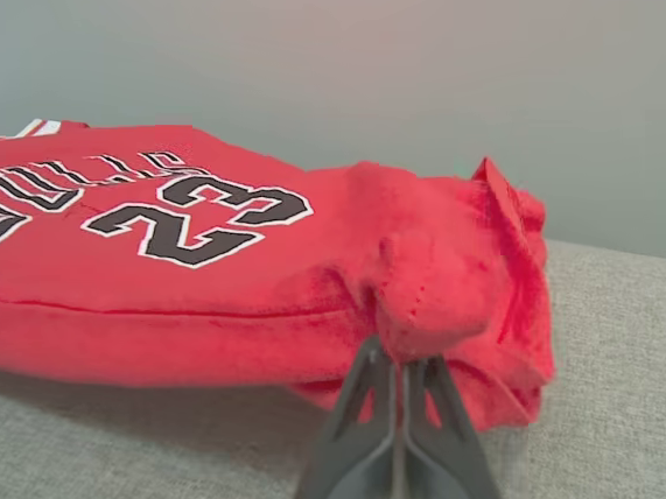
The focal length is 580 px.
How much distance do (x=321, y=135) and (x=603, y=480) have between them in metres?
0.398

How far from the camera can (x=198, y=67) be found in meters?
0.526

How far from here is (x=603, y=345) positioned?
205 millimetres

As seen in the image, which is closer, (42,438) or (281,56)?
(42,438)

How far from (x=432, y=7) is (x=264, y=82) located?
164 millimetres

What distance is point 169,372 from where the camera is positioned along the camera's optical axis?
5.83 inches

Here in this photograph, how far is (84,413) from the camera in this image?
0.624 feet

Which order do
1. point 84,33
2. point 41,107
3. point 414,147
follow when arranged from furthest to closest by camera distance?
point 41,107 → point 84,33 → point 414,147

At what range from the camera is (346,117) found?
488 mm

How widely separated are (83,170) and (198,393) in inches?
6.50

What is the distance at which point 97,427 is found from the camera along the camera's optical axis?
18.6 centimetres

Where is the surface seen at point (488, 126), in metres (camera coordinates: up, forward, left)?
(0.093, 0.434, -0.118)

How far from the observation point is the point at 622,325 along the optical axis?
21.3cm

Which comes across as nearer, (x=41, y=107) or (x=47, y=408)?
(x=47, y=408)

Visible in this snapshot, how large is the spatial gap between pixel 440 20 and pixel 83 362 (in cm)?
33.7

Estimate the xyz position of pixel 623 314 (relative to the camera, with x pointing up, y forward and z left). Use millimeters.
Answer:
(-26, 219, -116)

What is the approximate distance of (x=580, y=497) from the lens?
0.517 feet

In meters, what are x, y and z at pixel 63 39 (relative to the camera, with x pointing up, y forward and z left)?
(0.199, 0.578, 0.255)

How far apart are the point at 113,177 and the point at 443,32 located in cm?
24.4

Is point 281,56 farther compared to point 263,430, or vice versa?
point 281,56

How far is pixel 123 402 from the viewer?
193mm

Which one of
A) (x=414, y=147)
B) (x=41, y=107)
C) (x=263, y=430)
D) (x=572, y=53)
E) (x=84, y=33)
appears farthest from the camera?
(x=41, y=107)
